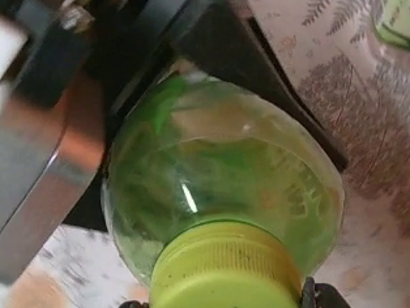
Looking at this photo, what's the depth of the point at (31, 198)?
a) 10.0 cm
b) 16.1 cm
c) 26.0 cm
a) 10.0 cm
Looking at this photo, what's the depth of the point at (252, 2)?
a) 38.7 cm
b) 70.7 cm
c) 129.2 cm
a) 38.7 cm
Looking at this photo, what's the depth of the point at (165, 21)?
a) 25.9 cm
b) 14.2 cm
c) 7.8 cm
b) 14.2 cm
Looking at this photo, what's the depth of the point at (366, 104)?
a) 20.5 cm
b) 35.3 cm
b) 35.3 cm
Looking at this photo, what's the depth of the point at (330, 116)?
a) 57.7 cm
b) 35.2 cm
b) 35.2 cm
